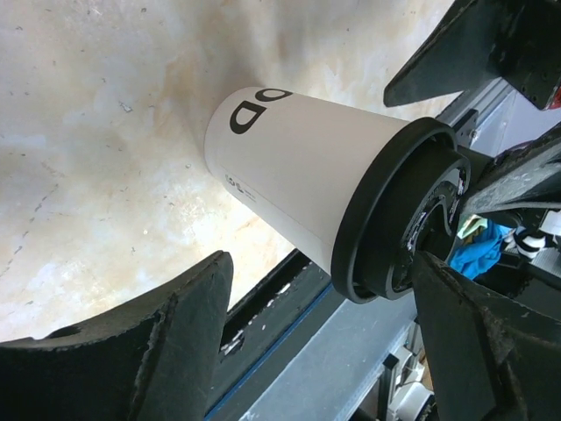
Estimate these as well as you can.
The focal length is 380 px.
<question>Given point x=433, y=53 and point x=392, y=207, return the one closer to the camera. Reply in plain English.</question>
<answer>That's point x=392, y=207.</answer>
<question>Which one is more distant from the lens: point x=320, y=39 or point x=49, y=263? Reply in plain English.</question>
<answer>Farther: point x=320, y=39</answer>
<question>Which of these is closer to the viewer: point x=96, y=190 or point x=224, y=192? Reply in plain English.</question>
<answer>point x=96, y=190</answer>
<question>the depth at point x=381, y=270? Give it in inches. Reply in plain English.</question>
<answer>The camera is 5.4 inches from point x=381, y=270.</answer>
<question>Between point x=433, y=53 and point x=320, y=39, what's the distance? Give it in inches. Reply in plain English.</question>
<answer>Approximately 3.0 inches.</answer>
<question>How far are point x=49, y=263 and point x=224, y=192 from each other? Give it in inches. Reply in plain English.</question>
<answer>It's about 3.8 inches.</answer>
